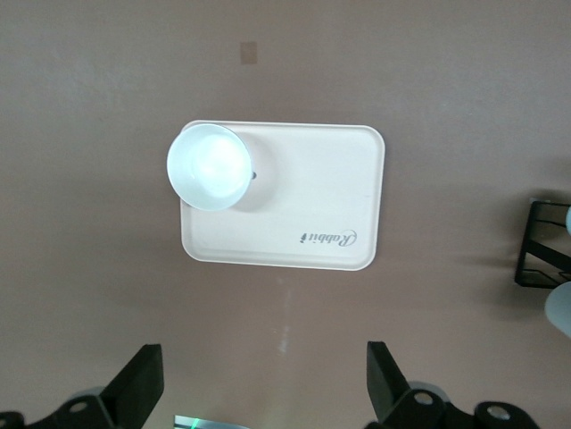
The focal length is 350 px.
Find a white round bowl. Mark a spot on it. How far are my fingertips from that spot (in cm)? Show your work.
Where the fingertips would meet: pixel (266, 349), depth ≈ 16.4 cm
White round bowl: pixel (210, 166), depth ≈ 52.0 cm
Ahead = object depth − fingertip depth = 52.0 − 16.4 = 35.6 cm
Right of the fingertips ≈ -10.7 cm
Down from the fingertips ≈ -14.0 cm
Straight-line distance = √(ahead² + right² + down²) = √(35.6² + (-10.7)² + (-14.0)²) = 39.7 cm
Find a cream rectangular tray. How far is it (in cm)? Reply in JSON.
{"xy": [330, 192], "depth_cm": 52.7}
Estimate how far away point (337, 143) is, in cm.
51.0
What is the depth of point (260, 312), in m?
0.58
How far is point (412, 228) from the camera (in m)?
0.53
